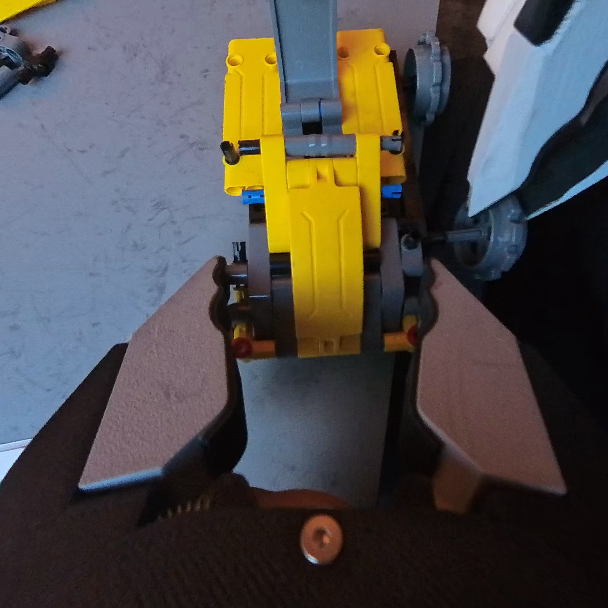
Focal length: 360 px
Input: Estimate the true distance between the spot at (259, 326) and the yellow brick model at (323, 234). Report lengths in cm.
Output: approx. 4.2cm
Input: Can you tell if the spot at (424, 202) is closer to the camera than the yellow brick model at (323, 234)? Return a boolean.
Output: false
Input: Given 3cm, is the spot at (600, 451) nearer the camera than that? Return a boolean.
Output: false
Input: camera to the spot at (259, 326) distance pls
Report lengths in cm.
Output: approx. 13.2cm
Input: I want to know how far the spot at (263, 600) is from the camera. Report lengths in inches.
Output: approx. 1.8in
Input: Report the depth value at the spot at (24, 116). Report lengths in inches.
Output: approx. 7.1in
